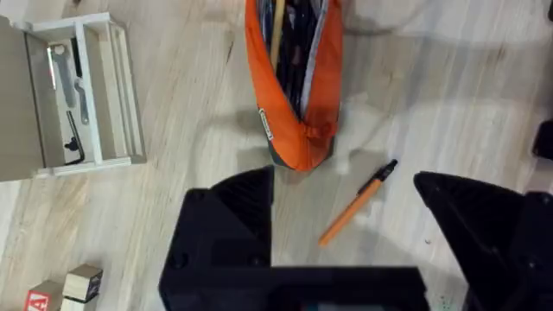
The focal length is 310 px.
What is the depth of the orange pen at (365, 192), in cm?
40.1
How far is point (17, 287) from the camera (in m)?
0.430
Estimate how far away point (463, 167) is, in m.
0.408
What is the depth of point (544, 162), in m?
0.404
